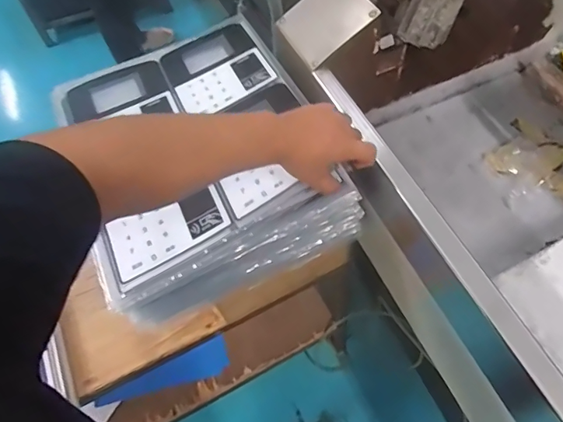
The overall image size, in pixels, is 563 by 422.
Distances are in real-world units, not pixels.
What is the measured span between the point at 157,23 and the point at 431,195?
5.262 feet

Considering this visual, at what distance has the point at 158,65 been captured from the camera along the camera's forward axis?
2.514 feet

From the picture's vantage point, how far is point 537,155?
2.985 ft

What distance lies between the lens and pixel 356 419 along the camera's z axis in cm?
126.7

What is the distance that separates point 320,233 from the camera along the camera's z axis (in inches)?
25.48

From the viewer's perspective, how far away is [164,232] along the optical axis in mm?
606

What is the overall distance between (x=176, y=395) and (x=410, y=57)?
90.5 cm

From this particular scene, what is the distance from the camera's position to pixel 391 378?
1.261 meters

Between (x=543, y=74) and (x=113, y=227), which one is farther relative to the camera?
(x=543, y=74)

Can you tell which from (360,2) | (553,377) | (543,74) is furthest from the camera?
(543,74)

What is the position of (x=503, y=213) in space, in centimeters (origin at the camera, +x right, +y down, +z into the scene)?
(42.6, 0.3, 86.0)

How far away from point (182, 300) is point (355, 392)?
2.661ft

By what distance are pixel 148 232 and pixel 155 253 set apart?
3.0 centimetres

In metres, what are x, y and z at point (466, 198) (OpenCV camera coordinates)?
(0.364, -0.026, 0.883)

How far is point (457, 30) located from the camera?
0.924 m

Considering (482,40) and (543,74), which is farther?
(482,40)

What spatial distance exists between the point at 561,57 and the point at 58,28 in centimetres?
202.8

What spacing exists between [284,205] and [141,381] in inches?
28.15

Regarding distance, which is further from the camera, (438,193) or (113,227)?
(438,193)

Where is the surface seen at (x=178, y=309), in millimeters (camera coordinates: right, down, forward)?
(-135, 129, 655)

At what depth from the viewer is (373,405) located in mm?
1265

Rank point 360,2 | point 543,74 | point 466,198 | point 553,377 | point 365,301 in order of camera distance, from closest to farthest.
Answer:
1. point 553,377
2. point 360,2
3. point 543,74
4. point 466,198
5. point 365,301

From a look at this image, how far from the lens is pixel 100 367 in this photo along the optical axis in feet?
2.728
